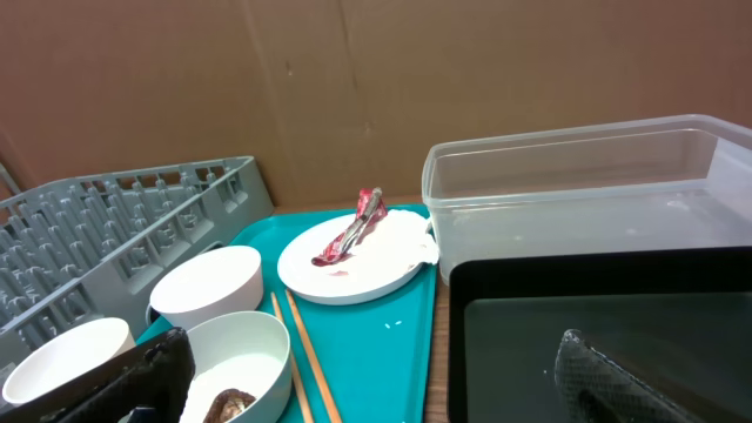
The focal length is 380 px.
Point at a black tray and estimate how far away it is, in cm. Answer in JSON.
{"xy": [662, 301], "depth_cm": 32.9}
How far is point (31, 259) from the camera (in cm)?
60.3
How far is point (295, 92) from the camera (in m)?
0.61
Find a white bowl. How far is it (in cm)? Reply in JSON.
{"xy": [213, 287], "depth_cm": 44.4}
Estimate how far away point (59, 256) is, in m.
0.60
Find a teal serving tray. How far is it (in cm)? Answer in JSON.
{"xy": [369, 335], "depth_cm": 36.0}
